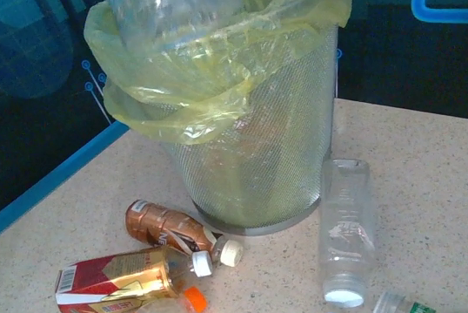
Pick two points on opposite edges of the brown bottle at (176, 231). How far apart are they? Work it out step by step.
Actual size ≈ 16.5 cm
Edges: (125, 215), (242, 252)
Size in pixels = sqrt((242 - 125)^2 + (252 - 215)^2) = 123 px
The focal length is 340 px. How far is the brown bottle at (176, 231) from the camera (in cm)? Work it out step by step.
Depth = focal length * actual size / size in pixels = 340 * 16.5 / 123 = 45.6 cm
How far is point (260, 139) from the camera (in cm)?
34.0
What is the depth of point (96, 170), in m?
0.66
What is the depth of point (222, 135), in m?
0.33
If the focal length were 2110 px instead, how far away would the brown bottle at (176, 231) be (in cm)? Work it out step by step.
Depth = focal length * actual size / size in pixels = 2110 * 16.5 / 123 = 283.0 cm
